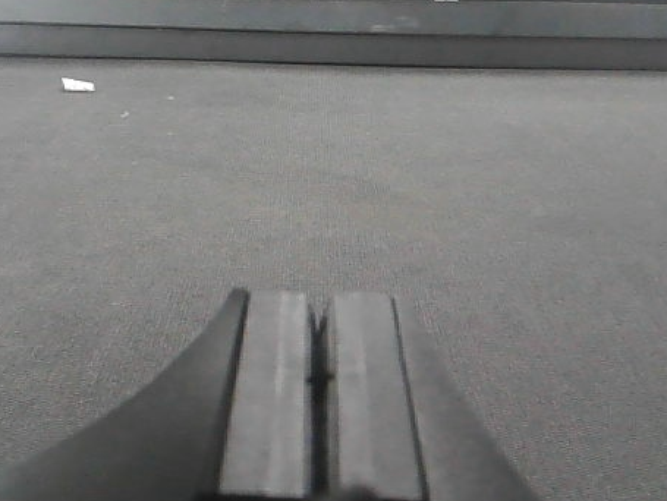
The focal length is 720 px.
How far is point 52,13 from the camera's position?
867mm

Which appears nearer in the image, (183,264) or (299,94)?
(183,264)

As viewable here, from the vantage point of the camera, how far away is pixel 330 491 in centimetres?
7.5

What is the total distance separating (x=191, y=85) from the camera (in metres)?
0.796

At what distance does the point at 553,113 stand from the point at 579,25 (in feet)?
0.726

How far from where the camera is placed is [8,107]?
697 mm

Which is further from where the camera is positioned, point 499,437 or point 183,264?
point 183,264

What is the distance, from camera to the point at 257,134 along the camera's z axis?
65.8 cm

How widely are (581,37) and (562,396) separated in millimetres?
697

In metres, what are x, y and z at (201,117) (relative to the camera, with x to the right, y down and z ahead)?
(-0.129, -0.130, 0.693)

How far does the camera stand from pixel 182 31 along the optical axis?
0.890 metres

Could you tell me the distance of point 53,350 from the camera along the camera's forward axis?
1.137 ft

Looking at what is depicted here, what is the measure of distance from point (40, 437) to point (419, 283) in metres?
0.221

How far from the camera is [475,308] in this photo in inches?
15.93

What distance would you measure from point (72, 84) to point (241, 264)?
456 millimetres

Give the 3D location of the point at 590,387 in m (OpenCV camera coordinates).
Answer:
(0.117, 0.062, 0.347)

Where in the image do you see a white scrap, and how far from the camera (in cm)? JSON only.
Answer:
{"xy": [79, 85], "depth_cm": 77.2}
